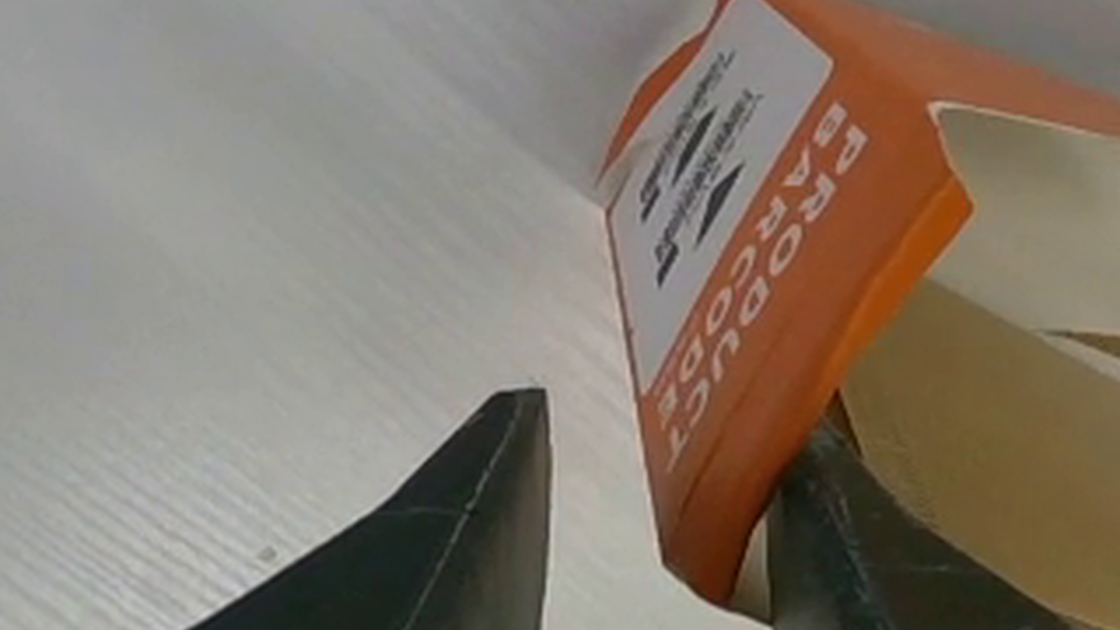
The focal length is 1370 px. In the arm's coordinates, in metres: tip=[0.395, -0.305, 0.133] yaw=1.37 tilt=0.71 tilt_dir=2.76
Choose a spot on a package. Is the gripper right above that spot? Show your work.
Package: pixel (922, 236)
Where the gripper would land: (649, 440)
Error right in the image ≈ 0.019 m
Error up in the image ≈ 0.026 m
Image right, in the arm's axes = (cos(yaw), sin(yaw)) = (cos(1.37), sin(1.37)) = (0.199, 0.980)
Image up, in the arm's axes = (-sin(yaw), cos(yaw)) = (-0.980, 0.199)
Move = error right × image right + error up × image up = 0.019 × (0.199, 0.980) + 0.026 × (-0.980, 0.199) = (-0.022, 0.024) m
Goal = tip + move = (0.395, -0.305) + (-0.022, 0.024) = (0.373, -0.281) m
Length of the move = √((-0.022)² + 0.024²) = 0.033 m
Lined up (within 0.02 m)? 0.033 ≥ 0.02, so no
